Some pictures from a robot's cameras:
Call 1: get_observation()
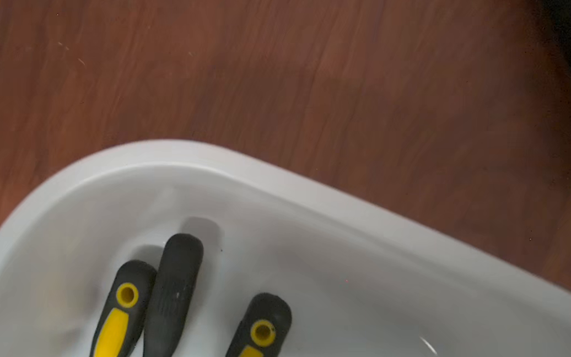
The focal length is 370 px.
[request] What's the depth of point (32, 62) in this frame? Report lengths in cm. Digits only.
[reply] 14.5
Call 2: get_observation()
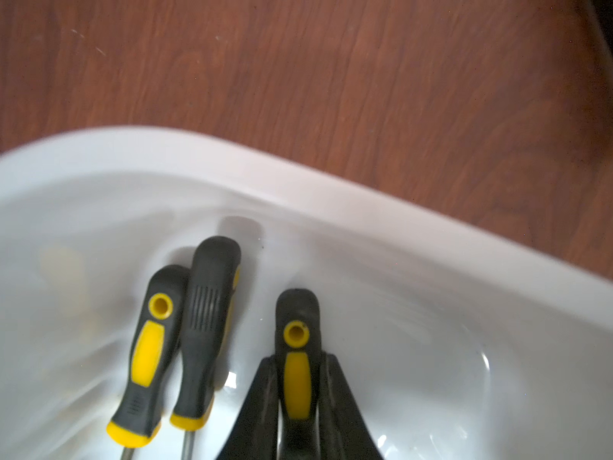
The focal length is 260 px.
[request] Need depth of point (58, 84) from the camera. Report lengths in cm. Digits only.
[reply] 9.5
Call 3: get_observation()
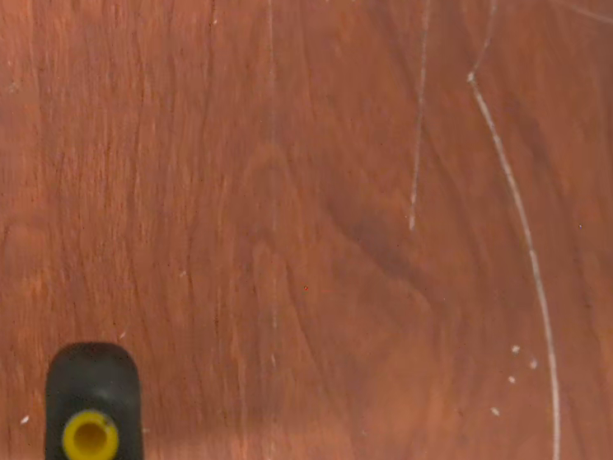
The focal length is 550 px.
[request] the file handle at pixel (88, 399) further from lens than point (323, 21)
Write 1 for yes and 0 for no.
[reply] 0
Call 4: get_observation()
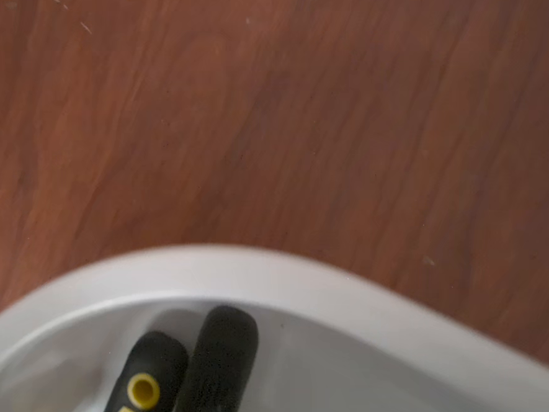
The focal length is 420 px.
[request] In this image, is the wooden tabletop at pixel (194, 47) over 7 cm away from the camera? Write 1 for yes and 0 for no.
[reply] 1
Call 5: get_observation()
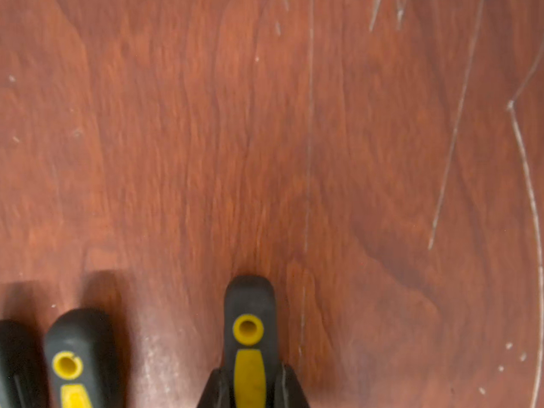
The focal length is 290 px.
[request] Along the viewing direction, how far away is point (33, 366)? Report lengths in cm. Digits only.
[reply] 8.5
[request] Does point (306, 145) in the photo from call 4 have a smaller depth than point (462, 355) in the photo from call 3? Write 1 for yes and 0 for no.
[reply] 1
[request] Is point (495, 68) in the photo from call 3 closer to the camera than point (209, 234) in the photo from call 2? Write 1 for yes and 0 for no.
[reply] 0
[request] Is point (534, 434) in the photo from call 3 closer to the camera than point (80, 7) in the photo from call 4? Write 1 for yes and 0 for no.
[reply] 0
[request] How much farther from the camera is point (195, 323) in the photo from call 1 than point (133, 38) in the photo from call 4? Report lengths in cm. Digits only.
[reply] 2.1
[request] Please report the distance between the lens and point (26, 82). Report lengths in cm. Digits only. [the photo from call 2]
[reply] 9.4
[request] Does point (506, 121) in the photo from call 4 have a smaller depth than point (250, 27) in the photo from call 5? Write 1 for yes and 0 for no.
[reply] 0
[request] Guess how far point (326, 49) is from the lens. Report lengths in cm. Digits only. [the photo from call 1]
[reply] 15.7
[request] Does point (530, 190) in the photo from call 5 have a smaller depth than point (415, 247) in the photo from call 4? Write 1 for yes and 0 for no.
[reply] 1
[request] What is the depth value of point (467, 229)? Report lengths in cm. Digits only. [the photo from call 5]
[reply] 8.8
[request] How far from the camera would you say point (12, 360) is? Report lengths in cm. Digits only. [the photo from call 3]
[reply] 12.2
